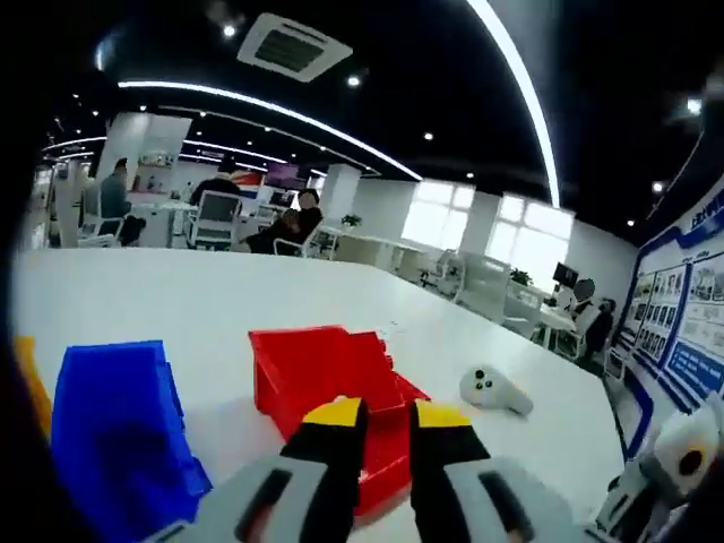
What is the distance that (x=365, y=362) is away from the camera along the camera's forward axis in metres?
0.231

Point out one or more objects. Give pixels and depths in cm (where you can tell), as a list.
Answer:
- blue bin [109,425]
- red bin [322,367]: 24.7 cm

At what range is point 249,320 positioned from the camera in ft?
1.187

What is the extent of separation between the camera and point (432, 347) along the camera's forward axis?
474 millimetres

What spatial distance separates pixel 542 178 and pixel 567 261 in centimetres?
159.2

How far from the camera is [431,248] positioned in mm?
5050

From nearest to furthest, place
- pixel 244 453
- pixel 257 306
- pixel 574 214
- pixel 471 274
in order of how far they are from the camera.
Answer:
pixel 244 453 → pixel 257 306 → pixel 471 274 → pixel 574 214

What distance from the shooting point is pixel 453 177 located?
4.541 meters

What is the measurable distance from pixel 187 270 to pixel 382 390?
1.835 feet

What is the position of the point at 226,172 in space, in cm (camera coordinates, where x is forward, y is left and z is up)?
(183.4, 154.4, 122.2)

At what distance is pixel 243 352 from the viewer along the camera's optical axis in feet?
0.918

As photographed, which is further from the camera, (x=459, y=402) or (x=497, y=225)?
(x=497, y=225)

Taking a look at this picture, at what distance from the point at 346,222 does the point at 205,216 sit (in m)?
2.765

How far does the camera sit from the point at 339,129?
3.276 m

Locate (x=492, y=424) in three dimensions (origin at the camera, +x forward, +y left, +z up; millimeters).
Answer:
(271, -160, -186)

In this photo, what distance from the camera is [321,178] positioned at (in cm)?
534.2

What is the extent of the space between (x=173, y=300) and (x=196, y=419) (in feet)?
0.920

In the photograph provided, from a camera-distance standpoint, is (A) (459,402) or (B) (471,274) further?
(B) (471,274)
